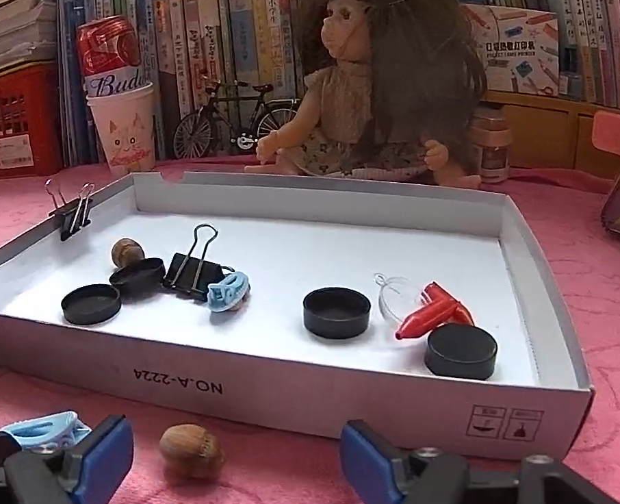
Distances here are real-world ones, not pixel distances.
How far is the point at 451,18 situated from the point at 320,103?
0.515 feet

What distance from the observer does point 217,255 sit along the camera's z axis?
329mm

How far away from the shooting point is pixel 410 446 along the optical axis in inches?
6.79

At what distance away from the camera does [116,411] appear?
190 millimetres

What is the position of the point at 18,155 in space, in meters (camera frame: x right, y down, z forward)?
(-0.379, -0.137, 0.590)

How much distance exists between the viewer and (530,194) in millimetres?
476

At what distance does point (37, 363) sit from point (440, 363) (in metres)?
0.179

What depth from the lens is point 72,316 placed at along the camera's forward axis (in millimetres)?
247

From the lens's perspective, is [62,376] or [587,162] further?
[587,162]

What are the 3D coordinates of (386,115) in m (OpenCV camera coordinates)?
(0.072, -0.126, 0.456)

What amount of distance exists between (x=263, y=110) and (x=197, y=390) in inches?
17.90

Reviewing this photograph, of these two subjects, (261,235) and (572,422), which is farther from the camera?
(261,235)

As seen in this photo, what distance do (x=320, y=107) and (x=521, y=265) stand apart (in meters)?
0.282

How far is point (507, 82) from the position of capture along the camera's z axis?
0.518m

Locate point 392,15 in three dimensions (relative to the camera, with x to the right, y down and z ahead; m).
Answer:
(0.076, -0.206, 0.408)

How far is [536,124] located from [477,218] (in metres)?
0.237

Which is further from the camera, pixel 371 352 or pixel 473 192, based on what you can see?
pixel 473 192

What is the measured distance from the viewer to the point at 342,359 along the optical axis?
228 mm

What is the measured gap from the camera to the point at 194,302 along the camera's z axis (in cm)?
27.2

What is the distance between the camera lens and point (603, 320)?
0.855 ft

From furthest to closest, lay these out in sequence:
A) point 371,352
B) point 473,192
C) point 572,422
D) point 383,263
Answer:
point 473,192
point 383,263
point 371,352
point 572,422

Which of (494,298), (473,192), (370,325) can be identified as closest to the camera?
(370,325)

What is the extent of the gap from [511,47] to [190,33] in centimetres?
37.3
